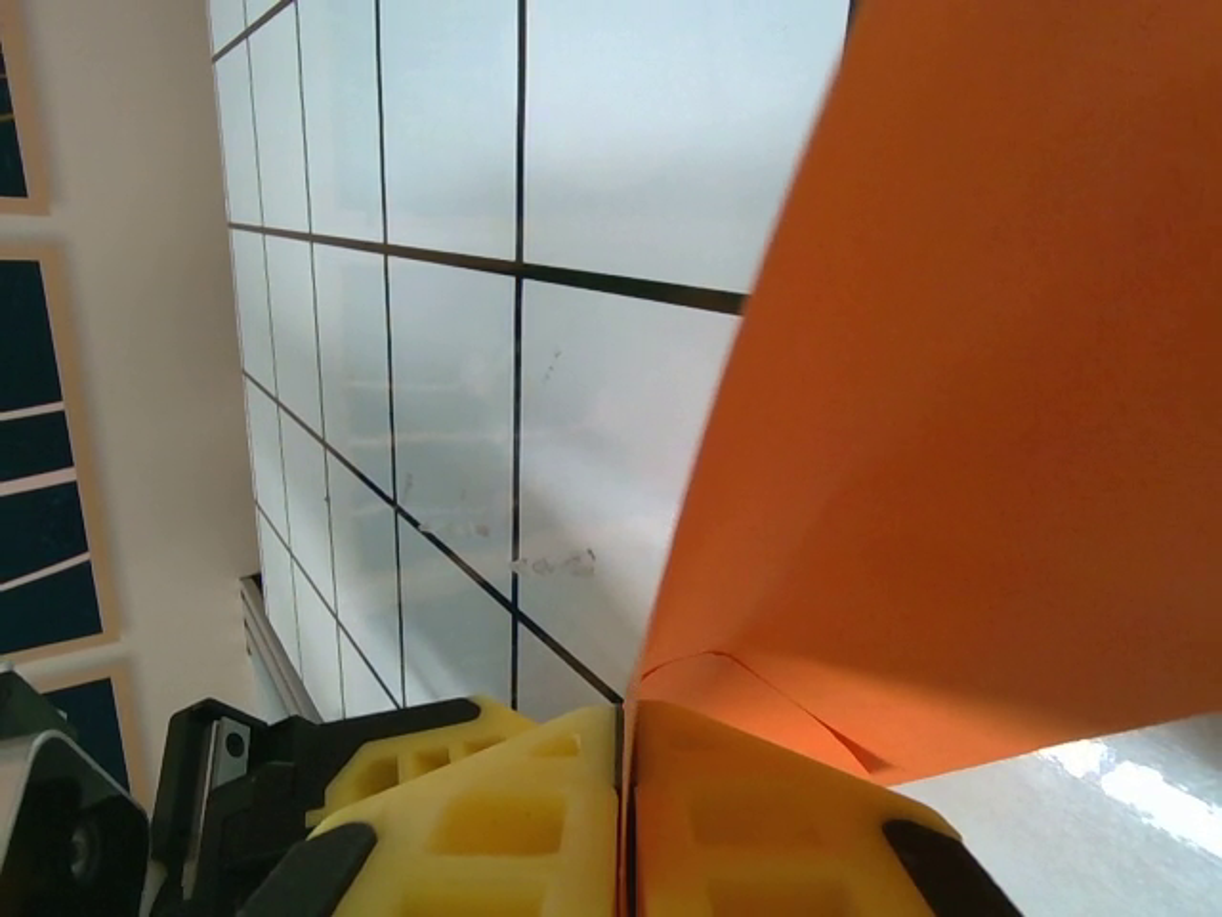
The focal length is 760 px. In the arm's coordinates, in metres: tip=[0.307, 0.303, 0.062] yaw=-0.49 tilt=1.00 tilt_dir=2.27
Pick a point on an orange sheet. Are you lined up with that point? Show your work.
Orange sheet: at (948, 554)
Where the gripper would land if it went straight down: (862, 657)
Error right in the picture ≈ 0.013 m
Error up in the picture ≈ 0.020 m
Picture right, in the arm's axes = (cos(yaw), sin(yaw)) = (cos(-0.49), sin(-0.49)) = (0.882, -0.471)
Picture up, in the arm's axes = (-sin(yaw), cos(yaw)) = (0.471, 0.882)
Move = error right × picture right + error up × picture up = 0.013 × (0.882, -0.471) + 0.020 × (0.471, 0.882) = (0.021, 0.012) m
New position = tip + move = (0.307, 0.303) + (0.021, 0.012) = (0.328, 0.315) m
Distance to move = √(0.021² + 0.012²) = 0.024 m
Lined up (within 0.02 m)? 0.024 ≥ 0.02, so no
